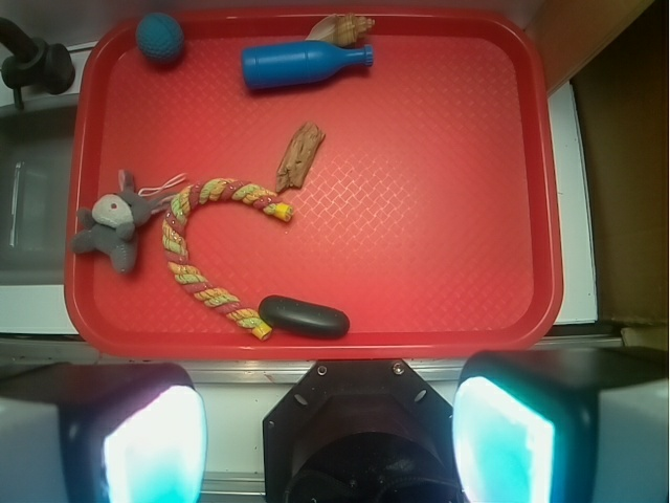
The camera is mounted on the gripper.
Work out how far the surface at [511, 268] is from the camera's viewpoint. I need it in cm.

~28.7 cm

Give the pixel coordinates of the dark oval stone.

[303, 315]

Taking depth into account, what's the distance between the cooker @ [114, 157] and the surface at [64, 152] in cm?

can't see any cooker

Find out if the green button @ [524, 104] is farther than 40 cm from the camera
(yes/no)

green button not visible

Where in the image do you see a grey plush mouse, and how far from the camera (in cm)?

[110, 225], 26.8 cm

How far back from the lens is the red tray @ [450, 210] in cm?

~29.4 cm

